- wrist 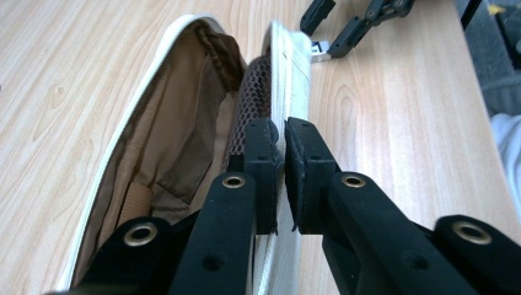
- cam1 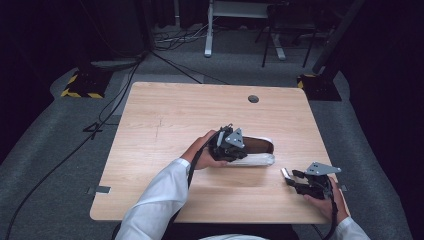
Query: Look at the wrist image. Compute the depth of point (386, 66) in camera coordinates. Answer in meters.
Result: 0.263 m.
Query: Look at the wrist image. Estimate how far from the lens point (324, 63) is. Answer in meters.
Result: 0.273 m.
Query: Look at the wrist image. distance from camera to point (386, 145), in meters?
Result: 0.224 m.
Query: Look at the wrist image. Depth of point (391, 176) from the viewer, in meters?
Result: 0.212 m.
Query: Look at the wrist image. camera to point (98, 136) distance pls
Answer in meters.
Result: 0.259 m.
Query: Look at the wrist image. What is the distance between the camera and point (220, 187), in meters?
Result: 0.074 m.
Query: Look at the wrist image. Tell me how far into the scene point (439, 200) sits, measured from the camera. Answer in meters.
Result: 0.200 m.
